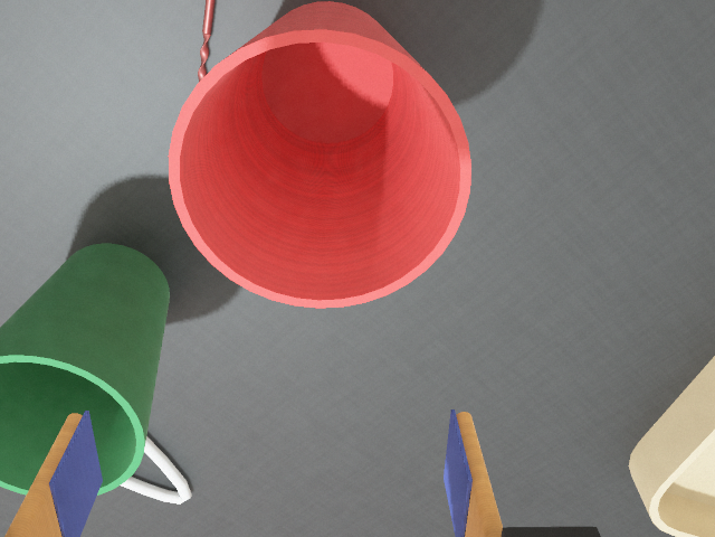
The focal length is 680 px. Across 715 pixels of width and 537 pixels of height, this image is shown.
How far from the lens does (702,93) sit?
27.7 cm

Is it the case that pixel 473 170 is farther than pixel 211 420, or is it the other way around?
pixel 211 420

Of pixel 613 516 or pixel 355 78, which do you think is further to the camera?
pixel 613 516

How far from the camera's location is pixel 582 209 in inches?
11.98

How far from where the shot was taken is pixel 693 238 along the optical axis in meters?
0.31

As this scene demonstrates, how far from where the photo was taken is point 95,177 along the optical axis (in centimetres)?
29.2

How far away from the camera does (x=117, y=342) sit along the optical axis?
0.25 metres

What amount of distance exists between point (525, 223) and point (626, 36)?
0.286 ft

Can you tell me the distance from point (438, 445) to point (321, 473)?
7.0 centimetres

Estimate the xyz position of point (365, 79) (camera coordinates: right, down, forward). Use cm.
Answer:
(0.3, -7.4, 26.7)

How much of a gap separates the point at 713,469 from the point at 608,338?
12.3 centimetres

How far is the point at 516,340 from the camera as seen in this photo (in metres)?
0.34

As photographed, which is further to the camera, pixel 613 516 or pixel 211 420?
pixel 613 516

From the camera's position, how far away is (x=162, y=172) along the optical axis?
29.1cm

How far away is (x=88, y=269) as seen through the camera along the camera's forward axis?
28.5 centimetres

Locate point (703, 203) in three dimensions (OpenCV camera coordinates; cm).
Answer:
(15.5, -2.9, 30.3)

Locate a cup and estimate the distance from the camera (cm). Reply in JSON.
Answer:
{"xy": [320, 162], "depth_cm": 26.8}

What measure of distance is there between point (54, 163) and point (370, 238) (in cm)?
15.2
